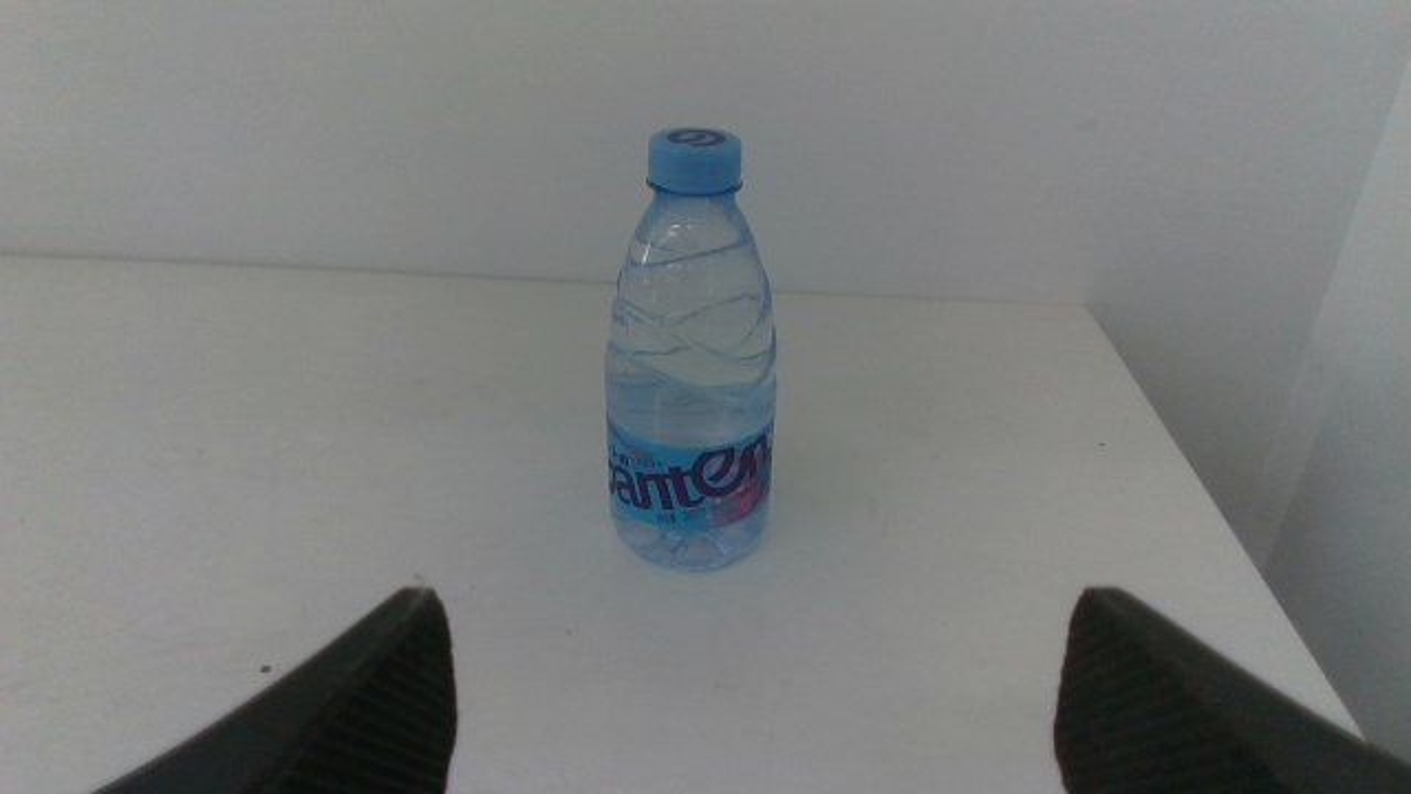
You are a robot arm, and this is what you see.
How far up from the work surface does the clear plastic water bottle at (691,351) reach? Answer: 16.5 centimetres
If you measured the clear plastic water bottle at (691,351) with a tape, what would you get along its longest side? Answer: 16.5 centimetres
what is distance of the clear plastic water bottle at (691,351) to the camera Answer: 34.3 centimetres
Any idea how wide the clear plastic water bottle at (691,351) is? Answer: 6.1 centimetres
